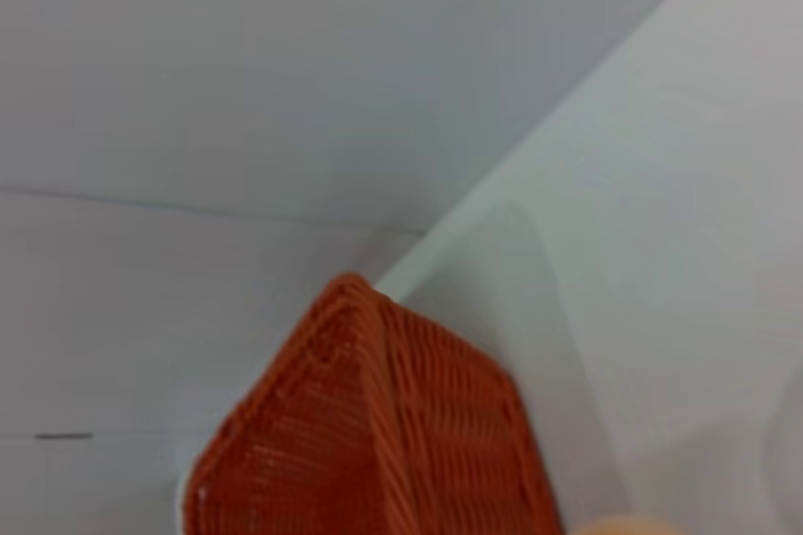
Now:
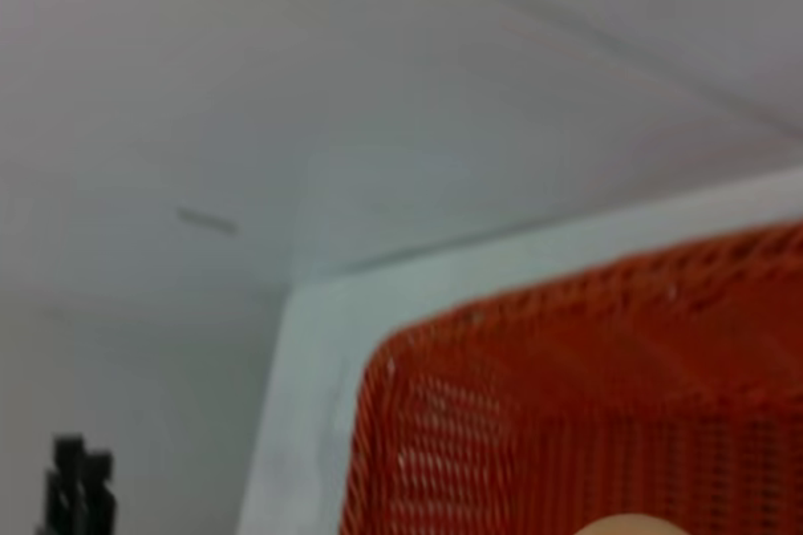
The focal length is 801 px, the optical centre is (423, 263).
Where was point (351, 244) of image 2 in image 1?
[186, 423]
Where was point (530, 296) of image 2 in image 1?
[252, 398]
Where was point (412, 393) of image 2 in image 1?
[224, 509]
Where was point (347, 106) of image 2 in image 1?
[93, 313]
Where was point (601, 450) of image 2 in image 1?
[362, 495]
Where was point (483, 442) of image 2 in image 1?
[296, 529]
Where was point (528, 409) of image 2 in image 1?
[318, 489]
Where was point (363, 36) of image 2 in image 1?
[65, 265]
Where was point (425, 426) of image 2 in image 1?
[243, 532]
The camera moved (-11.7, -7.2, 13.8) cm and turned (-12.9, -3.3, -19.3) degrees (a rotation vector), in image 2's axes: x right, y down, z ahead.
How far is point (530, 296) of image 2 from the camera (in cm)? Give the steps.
Same point in image 1: (252, 398)
Lens distortion: small
With the camera's turn undone = (252, 398) rotated by (12.9, 3.3, 19.3) degrees = (295, 164)
Shift in x = 295 - 530 = -235 px
Pixels from centre = 295 - 423 = -128 px
Depth = (focal length × move right - pixels from centre × move ahead) / shift = (801 × (-11.7) - (-128) × 13.8) / (-235) = (-9371.7 - (-1766.4)) / (-235) = -7605.3 / (-235) = 32.4 cm
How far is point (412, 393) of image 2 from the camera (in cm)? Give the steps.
Same point in image 1: (224, 509)
Lens distortion: small
With the camera's turn undone = (224, 509) rotated by (12.9, 3.3, 19.3) degrees = (240, 255)
Shift in x = 240 - 412 = -172 px
Pixels from centre = 240 - 423 = -183 px
Depth = (focal length × move right - pixels from centre × move ahead) / shift = (801 × (-11.7) - (-183) × 13.8) / (-172) = (-9371.7 - (-2525.4)) / (-172) = -6846.3 / (-172) = 39.8 cm
